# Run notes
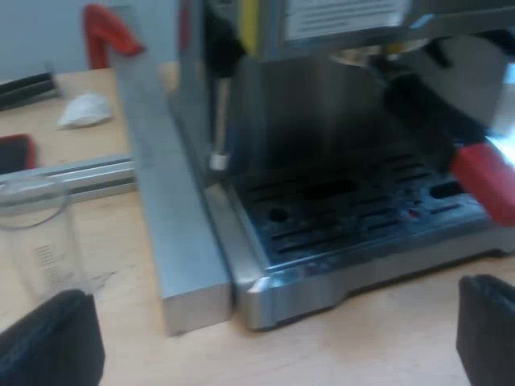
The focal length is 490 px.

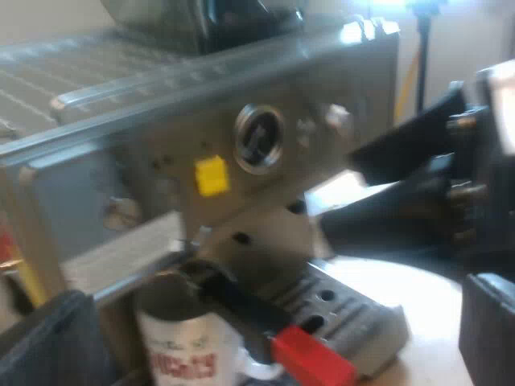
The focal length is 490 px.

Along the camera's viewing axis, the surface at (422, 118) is 10.9 inches out.
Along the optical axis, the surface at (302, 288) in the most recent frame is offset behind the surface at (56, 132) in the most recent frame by 11.8 inches.
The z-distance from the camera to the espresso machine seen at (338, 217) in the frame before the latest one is 16.1 inches.
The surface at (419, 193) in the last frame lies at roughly 8.9 inches from the camera.
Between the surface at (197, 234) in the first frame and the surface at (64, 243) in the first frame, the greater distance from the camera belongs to the surface at (197, 234) in the first frame.
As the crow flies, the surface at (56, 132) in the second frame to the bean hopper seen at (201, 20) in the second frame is 5.8 inches.
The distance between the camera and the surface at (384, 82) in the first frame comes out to 12.1 inches.
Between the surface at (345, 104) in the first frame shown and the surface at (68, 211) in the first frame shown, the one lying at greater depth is the surface at (345, 104) in the first frame shown.
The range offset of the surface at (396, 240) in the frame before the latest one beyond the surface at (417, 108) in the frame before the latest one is 4.5 inches.
